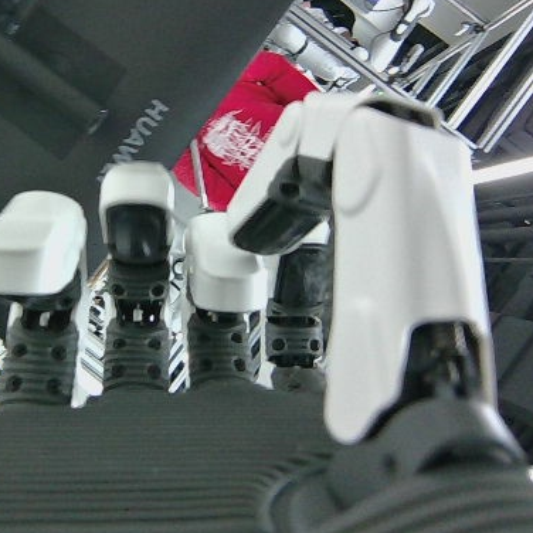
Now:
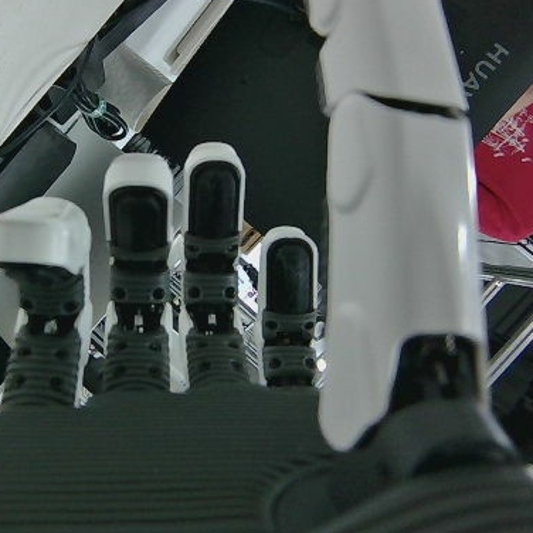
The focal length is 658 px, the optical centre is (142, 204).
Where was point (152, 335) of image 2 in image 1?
moved
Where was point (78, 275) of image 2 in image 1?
moved
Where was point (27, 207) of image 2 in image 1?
moved
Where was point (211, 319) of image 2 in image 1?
moved
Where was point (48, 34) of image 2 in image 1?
out of view
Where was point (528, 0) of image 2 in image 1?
[181, 58]
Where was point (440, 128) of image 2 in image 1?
moved
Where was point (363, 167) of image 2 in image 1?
moved
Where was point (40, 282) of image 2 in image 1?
moved
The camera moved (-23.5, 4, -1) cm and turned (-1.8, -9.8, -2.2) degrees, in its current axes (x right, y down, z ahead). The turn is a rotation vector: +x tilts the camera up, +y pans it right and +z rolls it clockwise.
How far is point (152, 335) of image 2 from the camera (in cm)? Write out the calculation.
Same point in image 1: it moved, so can't triangulate
Depth ≈ 19.0 cm
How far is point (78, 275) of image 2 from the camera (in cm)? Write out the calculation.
Same point in image 1: it moved, so can't triangulate
Depth ≈ 17.5 cm
